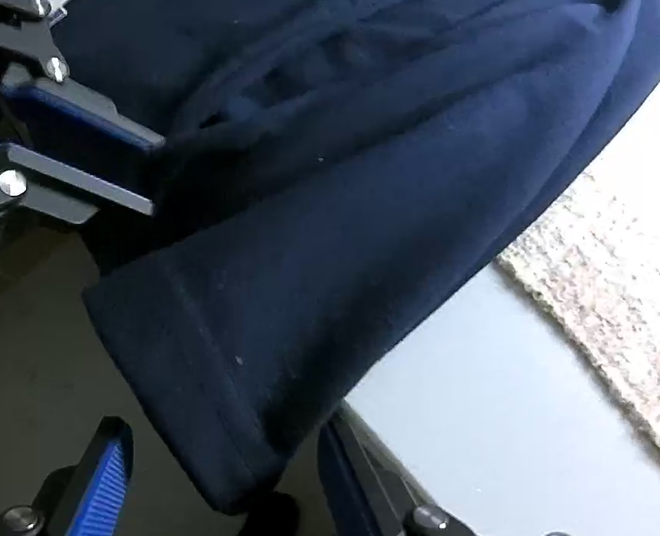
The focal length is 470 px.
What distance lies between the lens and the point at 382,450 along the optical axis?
0.424ft

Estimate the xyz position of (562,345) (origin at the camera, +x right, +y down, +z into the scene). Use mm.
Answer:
(79, 23, 143)

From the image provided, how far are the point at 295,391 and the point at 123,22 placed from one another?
205 mm

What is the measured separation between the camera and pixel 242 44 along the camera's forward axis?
0.192 meters

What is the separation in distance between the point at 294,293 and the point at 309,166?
47 millimetres

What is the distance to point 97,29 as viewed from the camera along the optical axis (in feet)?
0.673

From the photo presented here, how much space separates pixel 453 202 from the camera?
151 mm

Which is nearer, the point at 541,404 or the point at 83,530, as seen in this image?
the point at 83,530

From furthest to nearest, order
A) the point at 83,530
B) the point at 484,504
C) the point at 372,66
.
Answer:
the point at 372,66 → the point at 484,504 → the point at 83,530

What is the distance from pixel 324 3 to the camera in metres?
0.206

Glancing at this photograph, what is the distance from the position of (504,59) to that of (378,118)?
0.083 metres

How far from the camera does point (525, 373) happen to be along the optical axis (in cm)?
13.9

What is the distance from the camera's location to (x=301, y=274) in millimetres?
134

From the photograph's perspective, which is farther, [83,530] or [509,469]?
[509,469]

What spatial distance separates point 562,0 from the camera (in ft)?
0.788

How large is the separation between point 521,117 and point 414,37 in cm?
6.6

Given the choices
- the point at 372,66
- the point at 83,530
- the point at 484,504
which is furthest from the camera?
the point at 372,66

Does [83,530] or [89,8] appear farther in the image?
[89,8]

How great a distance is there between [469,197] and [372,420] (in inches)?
3.05

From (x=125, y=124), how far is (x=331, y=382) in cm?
10.4

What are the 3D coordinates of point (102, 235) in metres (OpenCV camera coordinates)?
(-0.081, -0.013, 0.158)

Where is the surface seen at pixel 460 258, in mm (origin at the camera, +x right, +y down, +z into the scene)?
(41, -4, 144)

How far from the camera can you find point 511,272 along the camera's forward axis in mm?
155
